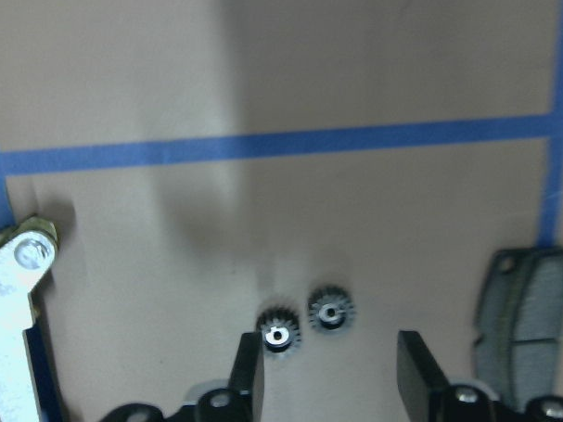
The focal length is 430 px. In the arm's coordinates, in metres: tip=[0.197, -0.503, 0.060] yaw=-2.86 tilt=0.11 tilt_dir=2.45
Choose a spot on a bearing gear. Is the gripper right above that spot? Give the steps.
Bearing gear: at (332, 311)
Spot straight below the gripper: (315, 296)
Error right in the image ≈ 0.009 m
Error up in the image ≈ -0.009 m
Image right, in the arm's axes = (cos(yaw), sin(yaw)) = (cos(-2.86), sin(-2.86)) = (-0.961, -0.278)
Image up, in the arm's axes = (-sin(yaw), cos(yaw)) = (0.278, -0.961)
Move = error right · image right + error up · image up = 0.009 · (-0.961, -0.278) + (-0.009) · (0.278, -0.961) = (-0.011, 0.006) m
Goal = tip + move = (0.197, -0.503) + (-0.011, 0.006) = (0.186, -0.497) m
Length of the move = √((-0.011)² + 0.006²) = 0.013 m
Lined up (within 0.02 m)? 0.013 < 0.02, so yes
